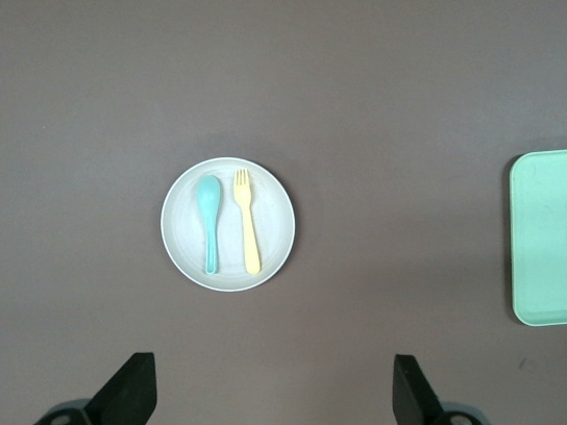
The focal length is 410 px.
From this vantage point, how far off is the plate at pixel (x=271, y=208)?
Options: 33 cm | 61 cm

61 cm

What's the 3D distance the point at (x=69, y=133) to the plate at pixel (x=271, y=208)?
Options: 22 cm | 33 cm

33 cm

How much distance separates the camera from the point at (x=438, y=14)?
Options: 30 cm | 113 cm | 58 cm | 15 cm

58 cm

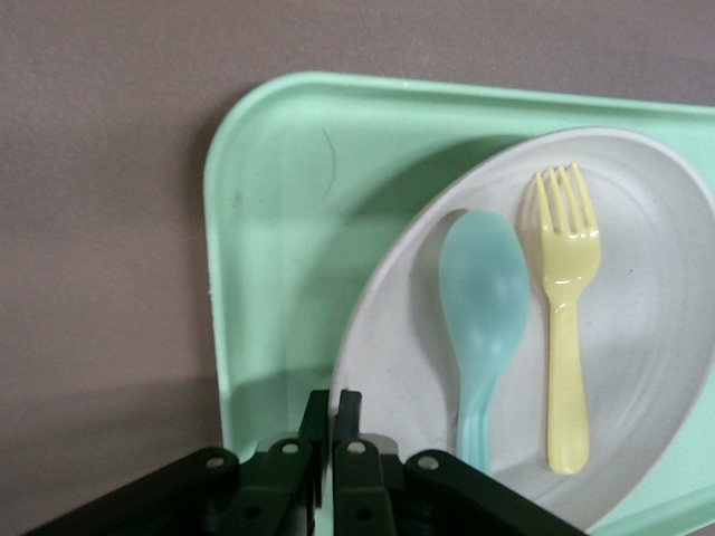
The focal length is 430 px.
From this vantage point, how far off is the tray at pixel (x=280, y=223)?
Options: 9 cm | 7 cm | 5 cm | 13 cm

13 cm

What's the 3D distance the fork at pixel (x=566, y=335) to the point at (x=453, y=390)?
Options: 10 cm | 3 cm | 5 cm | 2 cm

5 cm

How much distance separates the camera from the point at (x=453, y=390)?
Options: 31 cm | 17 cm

17 cm

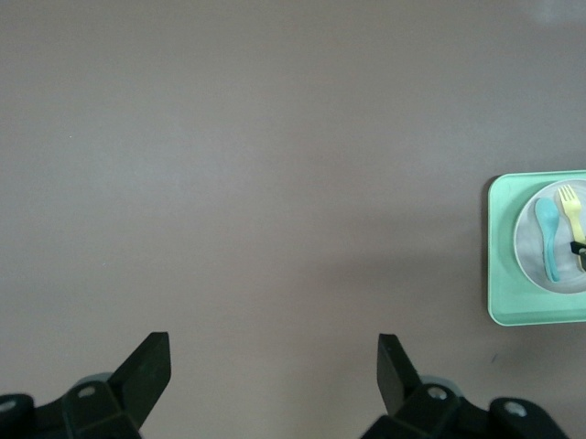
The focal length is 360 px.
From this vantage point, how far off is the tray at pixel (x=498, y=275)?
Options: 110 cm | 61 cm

61 cm

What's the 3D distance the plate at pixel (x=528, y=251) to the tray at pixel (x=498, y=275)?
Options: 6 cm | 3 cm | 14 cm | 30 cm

6 cm

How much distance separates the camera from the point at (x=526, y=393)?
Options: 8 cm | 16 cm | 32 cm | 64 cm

64 cm

